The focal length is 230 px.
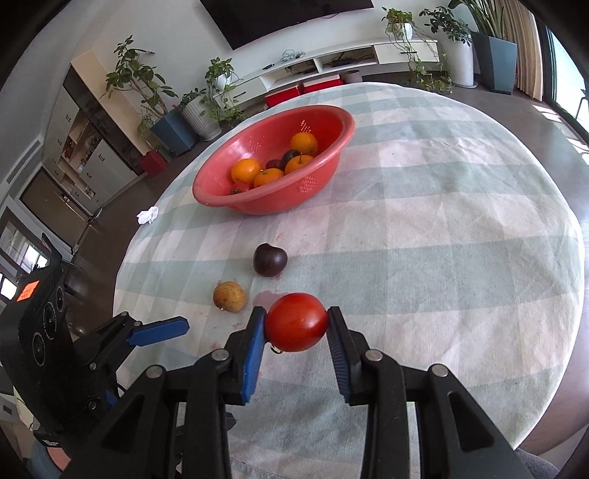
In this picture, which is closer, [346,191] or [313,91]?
[346,191]

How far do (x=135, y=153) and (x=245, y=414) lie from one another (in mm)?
3544

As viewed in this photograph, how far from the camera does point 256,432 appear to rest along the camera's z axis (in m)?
0.12

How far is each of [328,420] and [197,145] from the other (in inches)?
108.07

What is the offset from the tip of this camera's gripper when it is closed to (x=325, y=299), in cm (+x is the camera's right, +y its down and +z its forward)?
(2.2, -0.4, 4.0)

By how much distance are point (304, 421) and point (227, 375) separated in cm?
8.8

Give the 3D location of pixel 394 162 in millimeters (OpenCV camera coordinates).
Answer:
(110, -104, 218)

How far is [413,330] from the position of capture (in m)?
0.13

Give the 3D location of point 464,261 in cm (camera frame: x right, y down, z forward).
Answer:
(12.9, 0.4, 13.7)

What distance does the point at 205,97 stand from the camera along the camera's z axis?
1.70 metres

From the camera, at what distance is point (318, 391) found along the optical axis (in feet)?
0.43

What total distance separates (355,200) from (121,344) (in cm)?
24.9

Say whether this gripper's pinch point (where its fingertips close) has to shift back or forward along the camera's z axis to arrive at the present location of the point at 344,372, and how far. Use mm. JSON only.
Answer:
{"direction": "back", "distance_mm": 51}

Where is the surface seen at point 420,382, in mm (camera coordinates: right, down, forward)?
(49, 49, 67)

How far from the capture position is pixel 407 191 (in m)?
0.19

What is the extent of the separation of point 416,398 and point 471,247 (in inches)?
5.22

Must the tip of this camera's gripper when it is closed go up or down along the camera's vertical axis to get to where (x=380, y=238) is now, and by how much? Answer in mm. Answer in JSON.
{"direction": "up", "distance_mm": 51}

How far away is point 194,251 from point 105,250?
2.79 metres

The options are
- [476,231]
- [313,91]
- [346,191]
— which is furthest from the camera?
[313,91]

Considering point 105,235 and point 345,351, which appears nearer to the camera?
point 345,351

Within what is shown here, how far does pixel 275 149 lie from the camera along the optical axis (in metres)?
0.30

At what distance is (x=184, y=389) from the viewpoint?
0.210 ft

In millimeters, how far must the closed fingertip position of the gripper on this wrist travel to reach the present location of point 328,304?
44

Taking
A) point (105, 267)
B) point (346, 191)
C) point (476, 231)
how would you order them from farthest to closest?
point (105, 267), point (346, 191), point (476, 231)

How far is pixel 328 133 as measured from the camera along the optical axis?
249mm

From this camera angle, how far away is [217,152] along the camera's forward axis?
279 millimetres

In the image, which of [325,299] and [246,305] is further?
[246,305]
